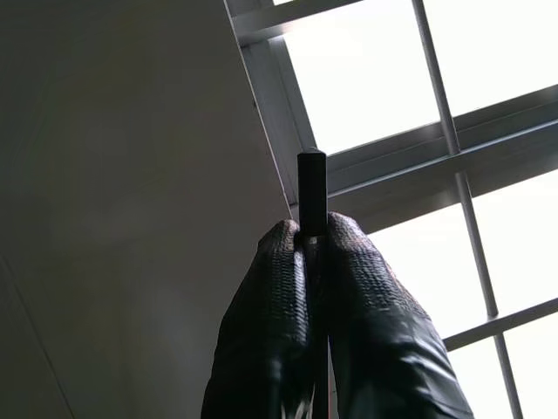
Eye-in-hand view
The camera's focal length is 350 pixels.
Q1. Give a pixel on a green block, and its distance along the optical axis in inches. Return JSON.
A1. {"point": null, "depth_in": null}

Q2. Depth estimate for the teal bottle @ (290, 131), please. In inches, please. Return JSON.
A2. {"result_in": null}

